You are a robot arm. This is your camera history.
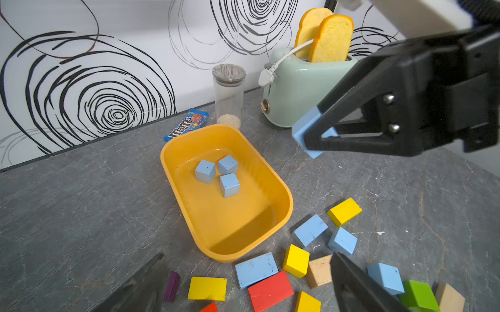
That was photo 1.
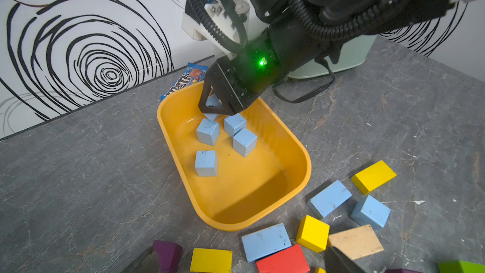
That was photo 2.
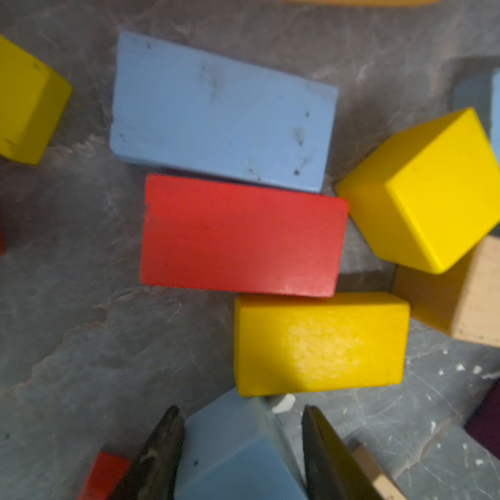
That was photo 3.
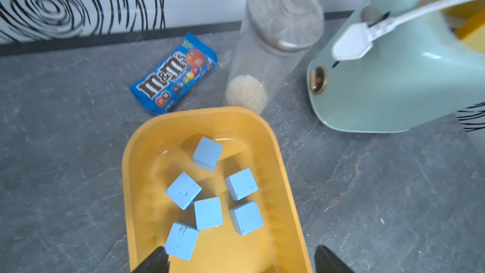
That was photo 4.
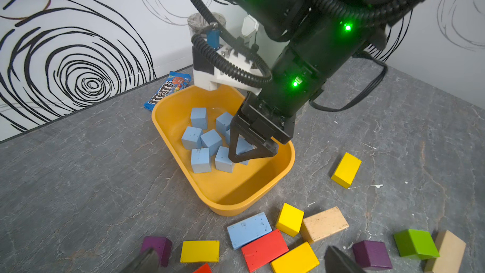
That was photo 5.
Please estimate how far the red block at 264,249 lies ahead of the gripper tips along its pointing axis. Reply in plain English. The red block at 264,249 is 3.9 inches ahead.
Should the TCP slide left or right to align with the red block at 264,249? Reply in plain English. Right, I think.
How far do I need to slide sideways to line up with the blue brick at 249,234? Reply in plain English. Approximately 0.5 inches right.
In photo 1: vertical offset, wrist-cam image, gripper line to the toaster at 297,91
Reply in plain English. Nudge it 1.2 inches up.
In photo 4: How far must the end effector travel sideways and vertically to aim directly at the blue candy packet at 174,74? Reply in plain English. It needs 3.8 inches left and 2.4 inches up.
